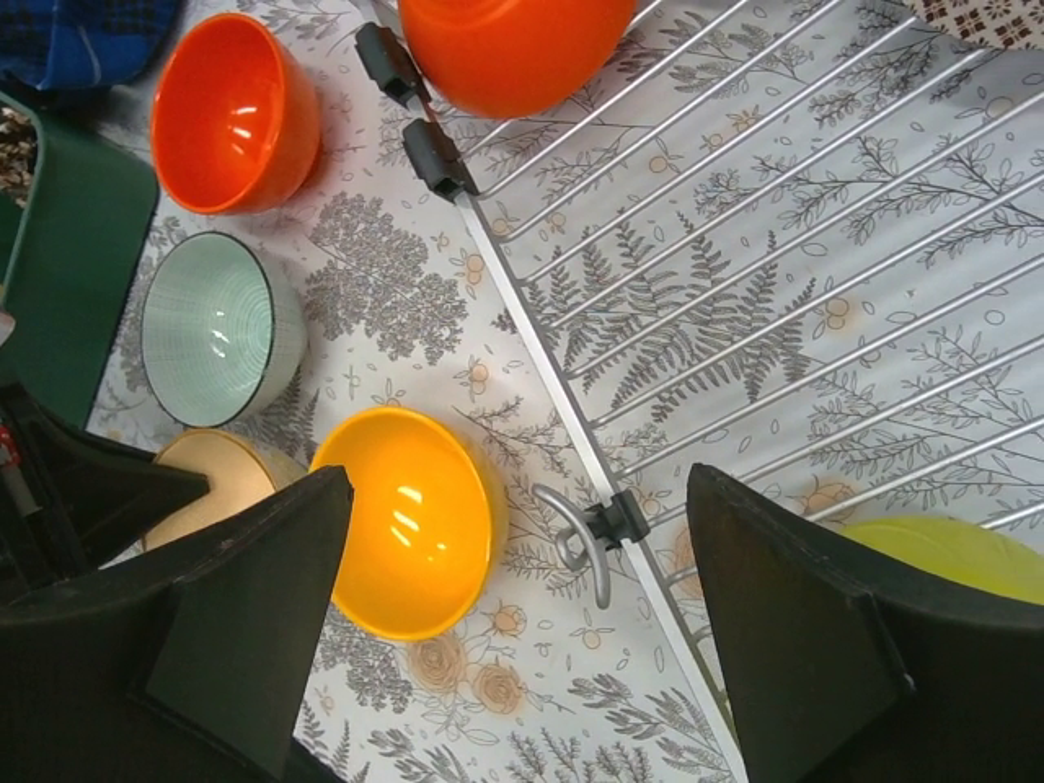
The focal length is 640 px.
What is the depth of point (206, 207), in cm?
35.8
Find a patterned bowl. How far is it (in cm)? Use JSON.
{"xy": [222, 318], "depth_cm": 40.1}
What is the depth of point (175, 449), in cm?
36.9
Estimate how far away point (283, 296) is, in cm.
36.0
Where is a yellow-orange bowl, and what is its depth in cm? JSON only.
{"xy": [429, 506], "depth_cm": 34.4}
